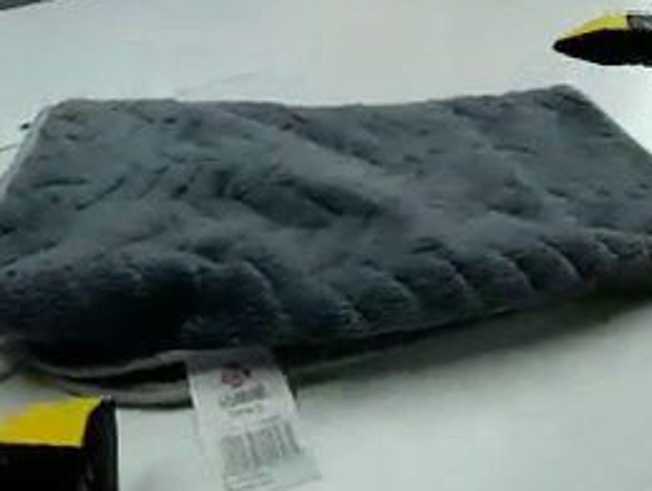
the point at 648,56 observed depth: 26.2 cm
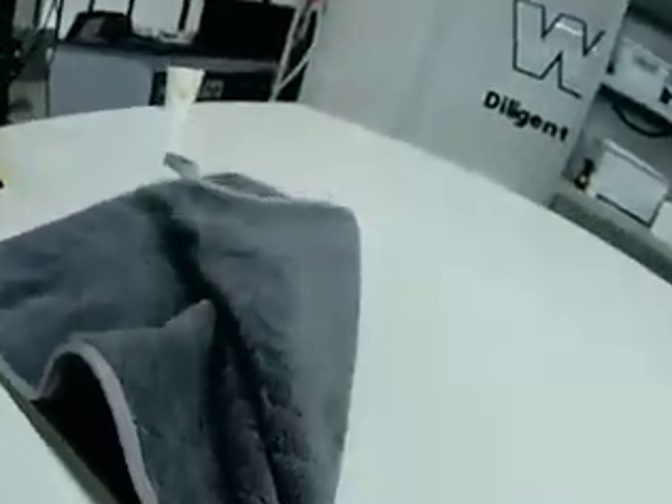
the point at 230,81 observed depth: 249.0 cm
